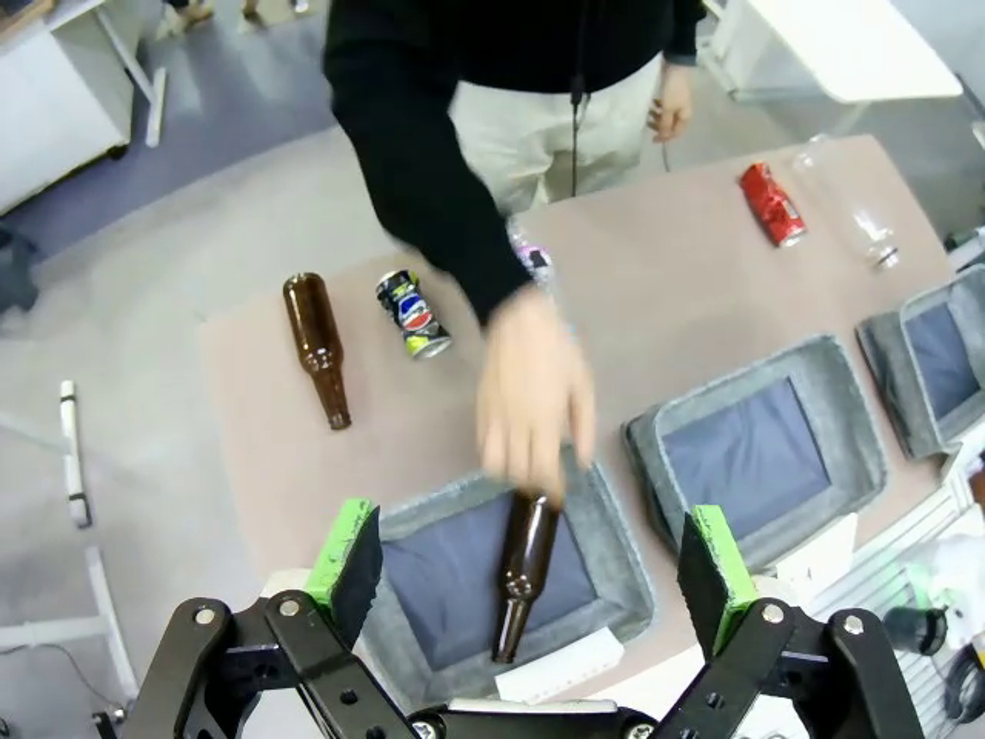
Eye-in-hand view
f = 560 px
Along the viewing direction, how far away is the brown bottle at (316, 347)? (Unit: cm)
62.5
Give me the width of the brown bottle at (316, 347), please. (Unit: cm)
5.5
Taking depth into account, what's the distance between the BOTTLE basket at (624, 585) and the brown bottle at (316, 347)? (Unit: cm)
44.1
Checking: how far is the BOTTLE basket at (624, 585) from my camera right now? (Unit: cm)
57.5
